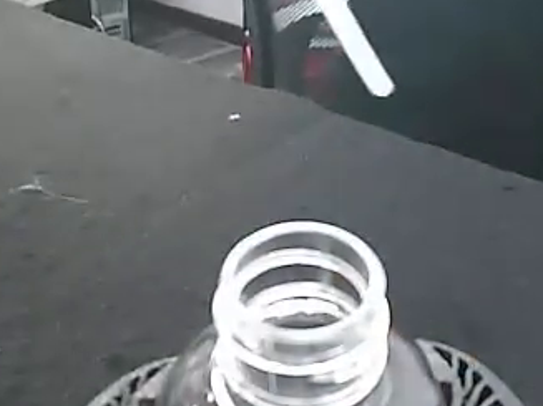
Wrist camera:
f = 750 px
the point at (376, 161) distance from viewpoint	44.3 centimeters
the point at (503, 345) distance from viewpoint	30.5 centimeters
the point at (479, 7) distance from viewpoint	72.4 centimeters
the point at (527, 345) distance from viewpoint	30.5 centimeters
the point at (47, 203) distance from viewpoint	40.8 centimeters
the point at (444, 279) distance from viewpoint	34.2 centimeters
